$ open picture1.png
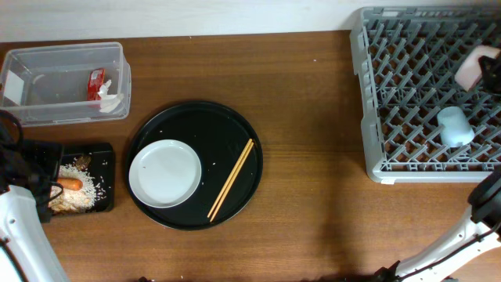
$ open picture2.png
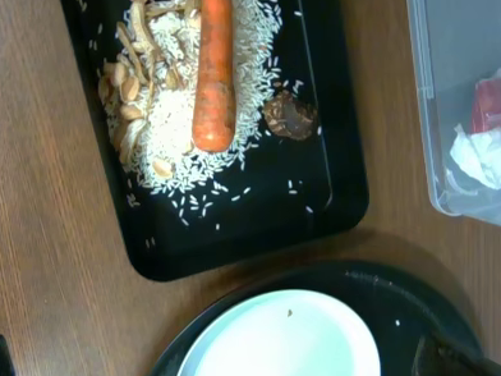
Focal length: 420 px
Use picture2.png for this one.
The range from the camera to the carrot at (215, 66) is two hundred seventy-seven millimetres.
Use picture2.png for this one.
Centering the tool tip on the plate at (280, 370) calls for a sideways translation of fifty-six millimetres to the right.
